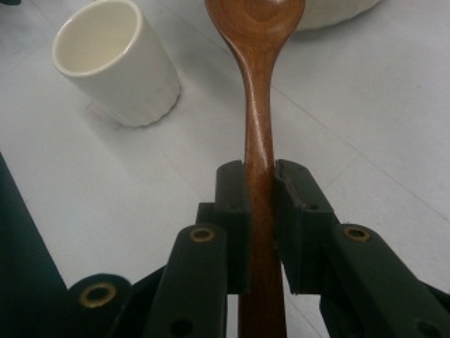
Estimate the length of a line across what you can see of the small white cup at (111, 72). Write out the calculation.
Real size ~ 5.9 cm
Edge pixels: (88, 96), (154, 30)
Size in the image = sqrt((154 - 88)**2 + (96 - 30)**2) = 93 px
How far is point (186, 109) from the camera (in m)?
0.236
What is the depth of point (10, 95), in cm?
29.5
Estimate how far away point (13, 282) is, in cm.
28.7
